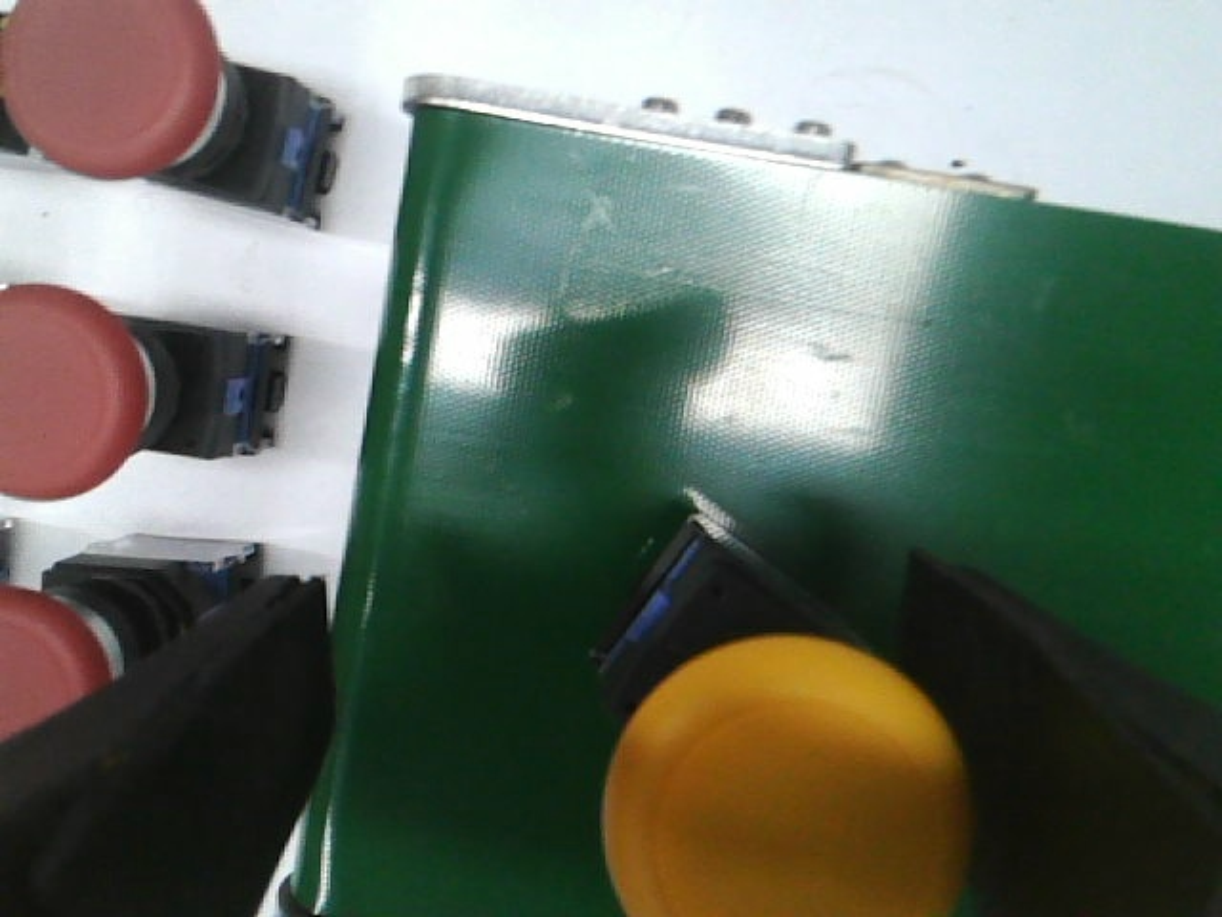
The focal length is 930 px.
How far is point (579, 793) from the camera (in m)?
0.172
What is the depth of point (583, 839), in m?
0.172
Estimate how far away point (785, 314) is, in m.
0.166
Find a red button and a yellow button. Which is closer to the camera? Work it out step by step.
Red button: at (73, 383), depth ~ 16.4 cm
Yellow button: at (787, 782), depth ~ 8.9 cm
Depths: 8.9 < 16.4
Closer to the camera: yellow button
